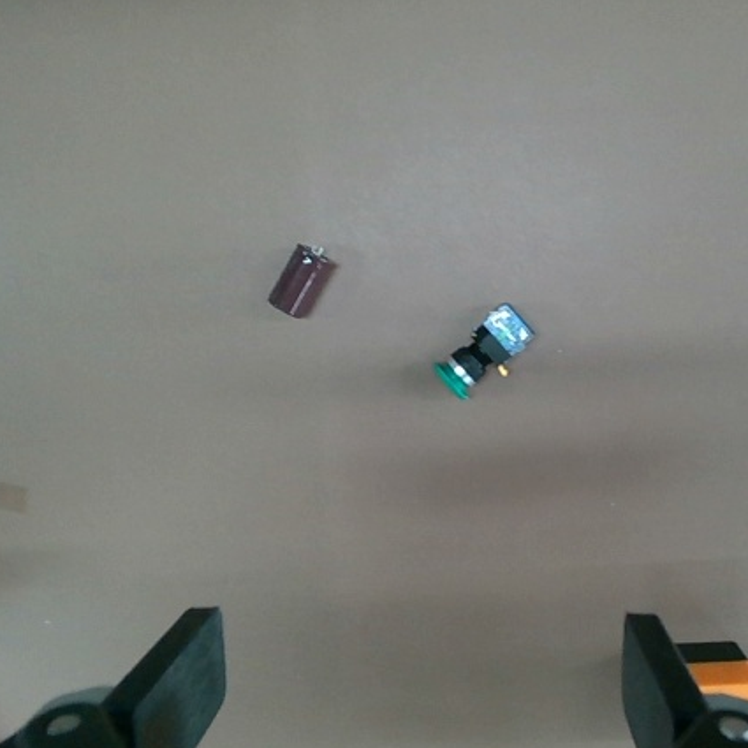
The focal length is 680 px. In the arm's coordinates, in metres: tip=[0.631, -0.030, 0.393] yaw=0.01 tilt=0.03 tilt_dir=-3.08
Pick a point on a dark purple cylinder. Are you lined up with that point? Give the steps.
Dark purple cylinder: pixel (307, 271)
Where the gripper would land: (469, 396)
Gap right in the picture ≈ -0.122 m
Gap up in the picture ≈ 0.100 m
Picture right, in the arm's axes = (cos(yaw), sin(yaw)) = (cos(0.01), sin(0.01)) = (1.000, 0.010)
Picture up, in the arm's axes = (-sin(yaw), cos(yaw)) = (-0.010, 1.000)
Move = gap right * picture right + gap up * picture up = -0.122 * (1.000, 0.010) + 0.100 * (-0.010, 1.000) = (-0.123, 0.099) m
Target = tip + move = (0.631, -0.030) + (-0.123, 0.099) = (0.508, 0.069) m
Length of the move = sqrt((-0.123)^2 + 0.099^2) = 0.158 m
Lined up (within 0.02 m)? 0.158 >= 0.02, so no
